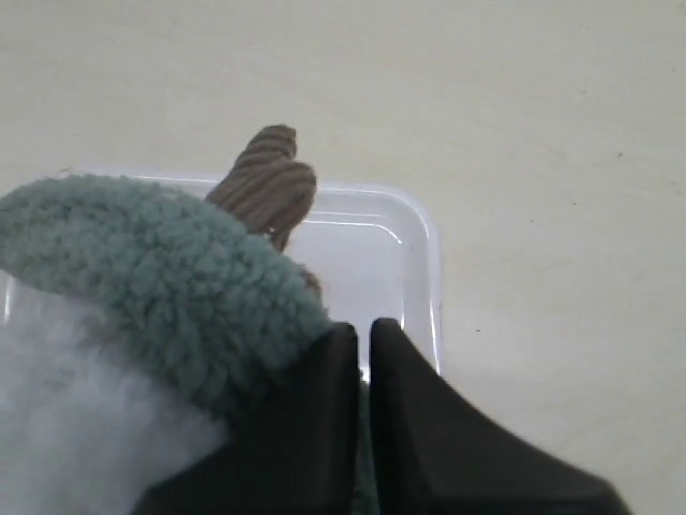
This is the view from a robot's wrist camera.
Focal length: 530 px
As for the point at 148,62 and the point at 149,289, the farther away is the point at 148,62.
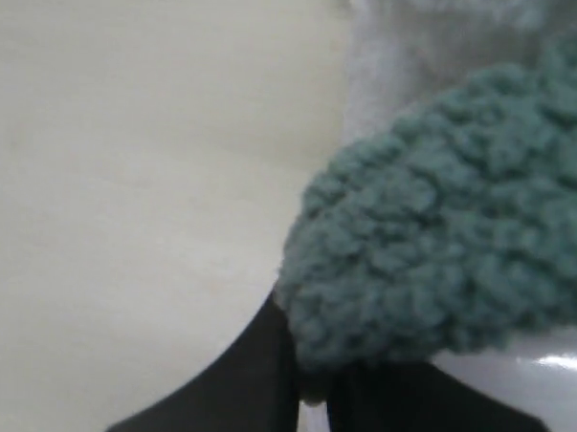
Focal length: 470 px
As for the point at 5,388 and the point at 213,430, the farther away is the point at 5,388.
